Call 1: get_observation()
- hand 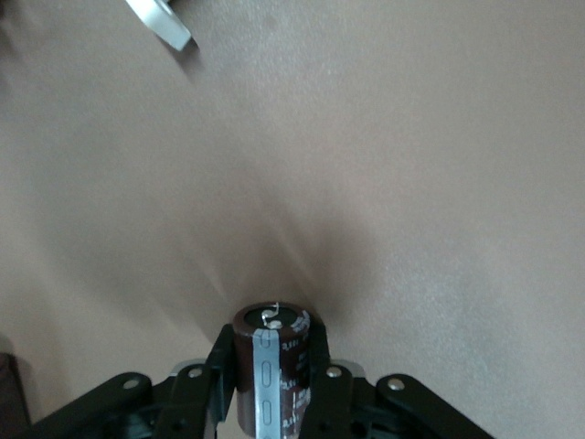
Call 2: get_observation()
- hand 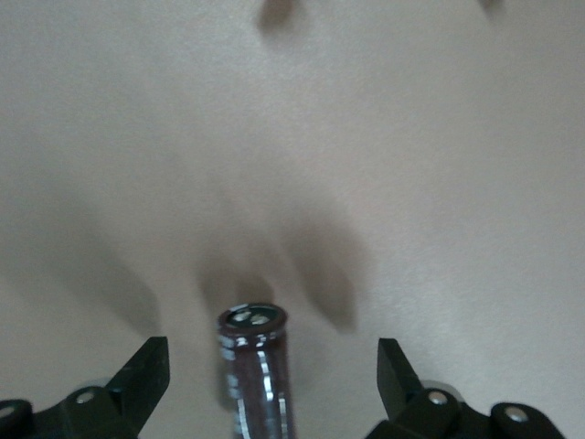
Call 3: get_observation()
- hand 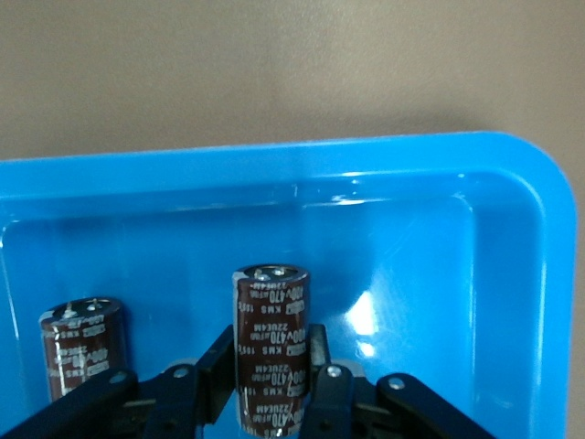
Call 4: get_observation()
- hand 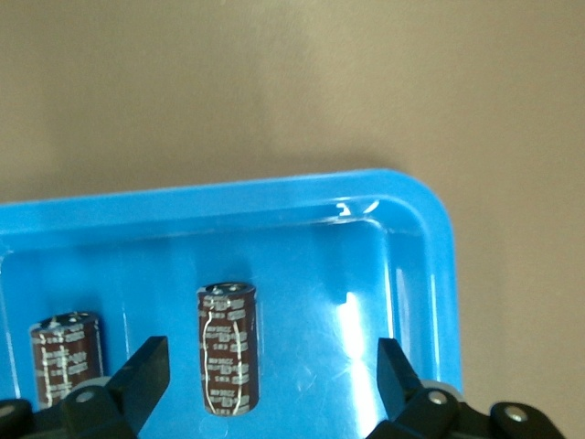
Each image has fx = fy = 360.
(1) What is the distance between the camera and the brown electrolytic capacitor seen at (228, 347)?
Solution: 163 millimeters
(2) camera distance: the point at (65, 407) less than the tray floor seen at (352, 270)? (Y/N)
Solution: Y
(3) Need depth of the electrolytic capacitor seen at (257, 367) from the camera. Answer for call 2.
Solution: 139 millimeters
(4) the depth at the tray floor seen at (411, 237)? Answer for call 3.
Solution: 160 millimeters
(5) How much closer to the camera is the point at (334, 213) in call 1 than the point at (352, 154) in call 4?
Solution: 48 millimeters
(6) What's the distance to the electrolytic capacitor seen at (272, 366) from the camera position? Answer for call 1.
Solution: 128 millimeters
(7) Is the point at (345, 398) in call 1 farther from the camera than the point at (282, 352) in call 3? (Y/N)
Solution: N
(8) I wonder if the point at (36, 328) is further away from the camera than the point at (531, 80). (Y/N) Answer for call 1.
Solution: Y
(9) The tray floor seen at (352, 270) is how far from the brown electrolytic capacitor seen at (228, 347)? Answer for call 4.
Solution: 77 millimeters
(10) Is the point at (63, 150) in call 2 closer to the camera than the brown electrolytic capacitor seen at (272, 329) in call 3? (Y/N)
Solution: N
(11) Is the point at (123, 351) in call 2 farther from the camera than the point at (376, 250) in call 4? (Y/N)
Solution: N
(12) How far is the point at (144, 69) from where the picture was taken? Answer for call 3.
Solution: 151 millimeters
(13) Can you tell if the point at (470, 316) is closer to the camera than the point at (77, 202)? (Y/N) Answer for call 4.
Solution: N
